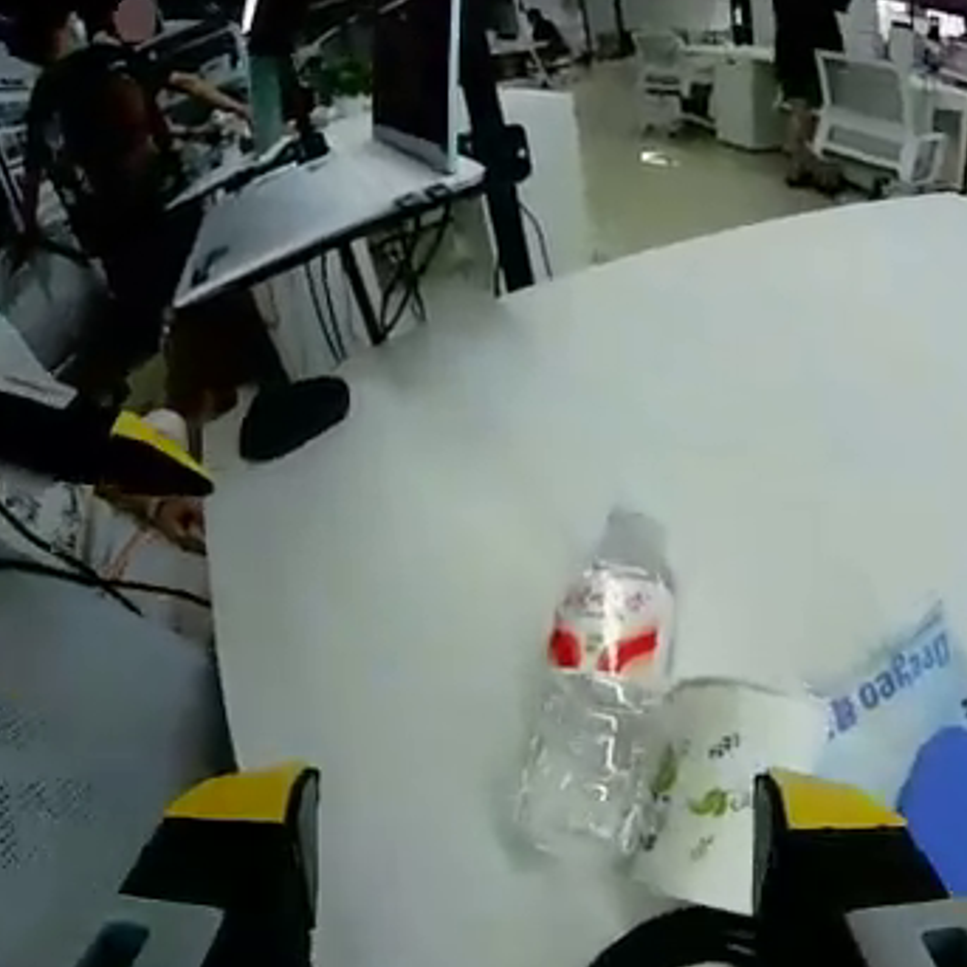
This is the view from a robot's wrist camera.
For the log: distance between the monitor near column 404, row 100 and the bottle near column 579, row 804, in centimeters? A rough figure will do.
60 centimeters

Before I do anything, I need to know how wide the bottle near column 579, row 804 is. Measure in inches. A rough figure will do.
2 inches

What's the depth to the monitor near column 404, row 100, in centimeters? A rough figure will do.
47 centimeters

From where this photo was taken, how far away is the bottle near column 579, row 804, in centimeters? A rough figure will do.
23 centimeters

